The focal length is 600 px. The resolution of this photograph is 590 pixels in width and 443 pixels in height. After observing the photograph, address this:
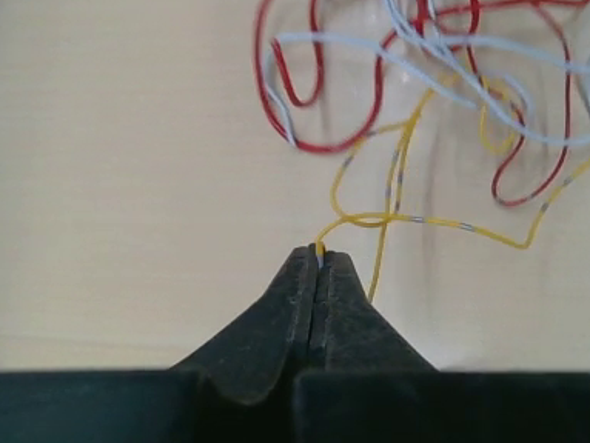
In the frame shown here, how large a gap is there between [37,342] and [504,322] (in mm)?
211

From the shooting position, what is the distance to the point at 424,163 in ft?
0.775

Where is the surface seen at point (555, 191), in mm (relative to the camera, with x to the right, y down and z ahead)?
(99, -11, 222)

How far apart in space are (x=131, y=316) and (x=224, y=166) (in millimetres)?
80

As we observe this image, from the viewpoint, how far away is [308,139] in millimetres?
250

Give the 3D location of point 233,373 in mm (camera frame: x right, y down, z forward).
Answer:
(-8, 19, 78)

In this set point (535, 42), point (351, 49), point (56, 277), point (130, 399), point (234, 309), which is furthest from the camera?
point (56, 277)

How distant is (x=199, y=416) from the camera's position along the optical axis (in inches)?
1.68

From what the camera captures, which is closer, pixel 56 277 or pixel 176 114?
pixel 176 114

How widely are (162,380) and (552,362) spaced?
0.723 feet

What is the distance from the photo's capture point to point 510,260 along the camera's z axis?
228 millimetres

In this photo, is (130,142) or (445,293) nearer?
(445,293)

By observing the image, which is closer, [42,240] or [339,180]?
[339,180]

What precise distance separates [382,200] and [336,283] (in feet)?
0.424

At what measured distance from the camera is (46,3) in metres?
0.285

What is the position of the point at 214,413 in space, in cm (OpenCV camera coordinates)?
(-0.6, 1.4, 4.4)

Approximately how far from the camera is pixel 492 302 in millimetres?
231

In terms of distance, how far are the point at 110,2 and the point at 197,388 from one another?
0.882 ft

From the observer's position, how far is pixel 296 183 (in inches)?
9.94

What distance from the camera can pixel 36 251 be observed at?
0.292 meters

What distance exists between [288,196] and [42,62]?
0.136m

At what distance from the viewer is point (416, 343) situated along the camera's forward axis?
0.240m

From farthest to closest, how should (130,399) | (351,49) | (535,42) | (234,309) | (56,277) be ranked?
(56,277)
(234,309)
(351,49)
(535,42)
(130,399)
